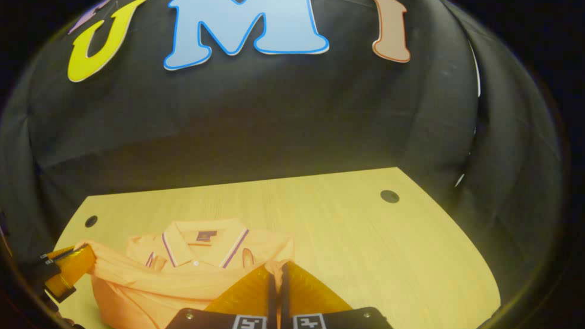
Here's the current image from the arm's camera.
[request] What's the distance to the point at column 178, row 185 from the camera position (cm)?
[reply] The depth is 45.6 centimeters.
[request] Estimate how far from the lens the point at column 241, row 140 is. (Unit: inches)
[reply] Close to 17.1 inches.
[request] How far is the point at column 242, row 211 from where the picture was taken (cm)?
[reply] Around 39.4 centimeters.
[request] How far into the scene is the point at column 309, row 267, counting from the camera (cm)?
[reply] 27.3 centimeters from the camera.
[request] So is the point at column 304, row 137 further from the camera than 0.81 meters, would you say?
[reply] No
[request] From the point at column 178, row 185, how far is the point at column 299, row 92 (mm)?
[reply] It's about 414 millimeters.
